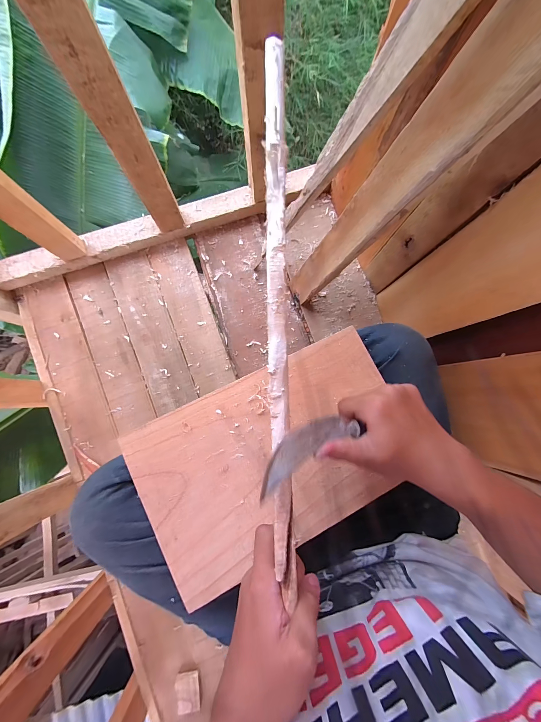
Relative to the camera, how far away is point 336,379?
36.5cm

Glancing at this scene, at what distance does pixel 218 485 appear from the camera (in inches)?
12.96

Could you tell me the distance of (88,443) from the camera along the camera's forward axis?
0.567 m

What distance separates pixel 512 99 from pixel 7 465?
47.66 inches

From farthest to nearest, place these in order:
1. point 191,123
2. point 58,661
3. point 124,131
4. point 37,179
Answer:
point 191,123
point 37,179
point 58,661
point 124,131

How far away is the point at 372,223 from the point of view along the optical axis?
13.68 inches

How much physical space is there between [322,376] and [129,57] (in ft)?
4.266

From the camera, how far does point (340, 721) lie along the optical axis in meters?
0.213

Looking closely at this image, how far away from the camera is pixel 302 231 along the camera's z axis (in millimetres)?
611

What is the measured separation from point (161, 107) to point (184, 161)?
2.431 feet

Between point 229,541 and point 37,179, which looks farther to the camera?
point 37,179

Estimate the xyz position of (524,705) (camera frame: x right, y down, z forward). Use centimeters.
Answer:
(16.1, 21.9, 17.7)

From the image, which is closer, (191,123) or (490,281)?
(490,281)

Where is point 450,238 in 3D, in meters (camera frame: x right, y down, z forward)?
(0.238, -0.162, 0.368)

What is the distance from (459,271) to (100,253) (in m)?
0.632

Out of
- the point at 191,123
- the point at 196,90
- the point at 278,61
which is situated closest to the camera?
the point at 278,61

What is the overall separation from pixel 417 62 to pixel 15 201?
533mm

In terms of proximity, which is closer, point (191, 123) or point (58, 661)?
point (58, 661)

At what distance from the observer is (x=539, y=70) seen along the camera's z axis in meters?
0.184

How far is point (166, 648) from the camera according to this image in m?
0.549

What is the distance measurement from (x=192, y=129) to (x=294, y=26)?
34.92 inches

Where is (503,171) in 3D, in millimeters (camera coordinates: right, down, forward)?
(230, -187, 275)

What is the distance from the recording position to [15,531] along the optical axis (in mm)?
419
